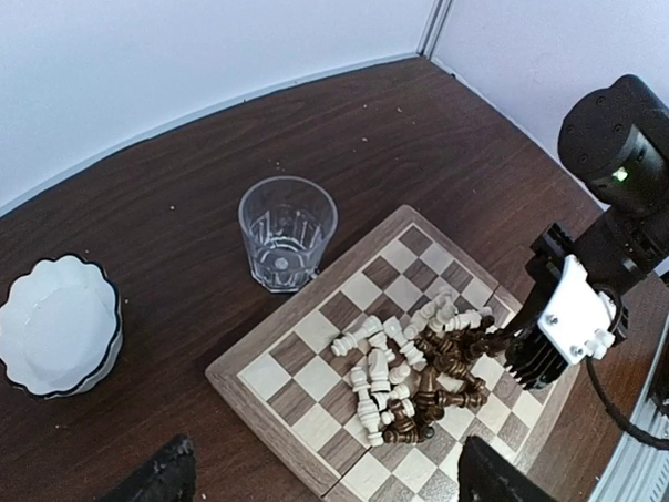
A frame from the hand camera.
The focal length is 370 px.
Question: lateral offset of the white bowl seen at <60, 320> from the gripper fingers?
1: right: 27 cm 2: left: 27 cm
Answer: 2: left: 27 cm

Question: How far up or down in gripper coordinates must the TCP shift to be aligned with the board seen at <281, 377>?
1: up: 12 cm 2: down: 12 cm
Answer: 2: down: 12 cm

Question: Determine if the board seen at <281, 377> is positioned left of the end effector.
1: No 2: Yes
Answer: 2: Yes

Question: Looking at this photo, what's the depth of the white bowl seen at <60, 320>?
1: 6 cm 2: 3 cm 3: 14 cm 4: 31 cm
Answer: 4: 31 cm

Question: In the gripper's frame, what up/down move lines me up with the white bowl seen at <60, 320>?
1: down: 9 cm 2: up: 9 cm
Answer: 1: down: 9 cm

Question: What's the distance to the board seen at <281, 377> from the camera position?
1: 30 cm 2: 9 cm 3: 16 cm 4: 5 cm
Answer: 1: 30 cm

